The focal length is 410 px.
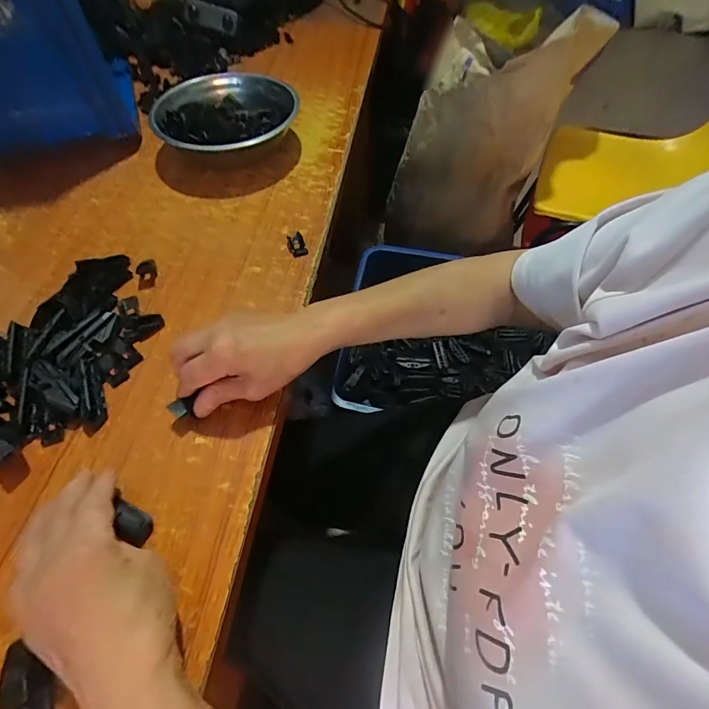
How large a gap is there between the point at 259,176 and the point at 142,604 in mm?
519

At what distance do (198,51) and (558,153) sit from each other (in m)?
0.843

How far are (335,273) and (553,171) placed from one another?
0.627m

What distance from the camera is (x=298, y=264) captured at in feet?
1.574

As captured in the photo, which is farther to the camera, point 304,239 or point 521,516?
point 304,239

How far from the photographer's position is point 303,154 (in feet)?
1.934

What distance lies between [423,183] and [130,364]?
2.502 ft

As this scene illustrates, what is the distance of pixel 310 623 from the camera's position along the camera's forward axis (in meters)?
0.398

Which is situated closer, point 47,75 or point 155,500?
point 155,500

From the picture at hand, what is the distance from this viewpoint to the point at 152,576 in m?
0.260

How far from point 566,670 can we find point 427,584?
0.170m

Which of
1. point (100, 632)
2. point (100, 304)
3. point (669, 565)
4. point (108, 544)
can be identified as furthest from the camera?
point (100, 304)

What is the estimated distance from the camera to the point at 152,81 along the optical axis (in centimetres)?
69.4

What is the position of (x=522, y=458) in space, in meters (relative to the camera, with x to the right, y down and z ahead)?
(0.109, 0.067, 0.263)

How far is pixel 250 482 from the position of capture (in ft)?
1.126

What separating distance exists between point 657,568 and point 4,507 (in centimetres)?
44.9

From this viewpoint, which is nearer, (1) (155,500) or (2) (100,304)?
(1) (155,500)

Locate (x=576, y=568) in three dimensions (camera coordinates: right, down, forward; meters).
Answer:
(0.109, 0.106, 0.200)

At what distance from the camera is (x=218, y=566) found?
309 millimetres

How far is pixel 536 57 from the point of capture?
723 mm

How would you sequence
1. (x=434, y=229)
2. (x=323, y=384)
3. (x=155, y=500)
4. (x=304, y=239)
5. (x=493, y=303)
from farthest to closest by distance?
1. (x=434, y=229)
2. (x=323, y=384)
3. (x=304, y=239)
4. (x=493, y=303)
5. (x=155, y=500)

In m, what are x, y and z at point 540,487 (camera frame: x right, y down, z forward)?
(0.114, 0.081, 0.249)

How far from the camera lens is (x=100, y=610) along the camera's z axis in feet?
0.767
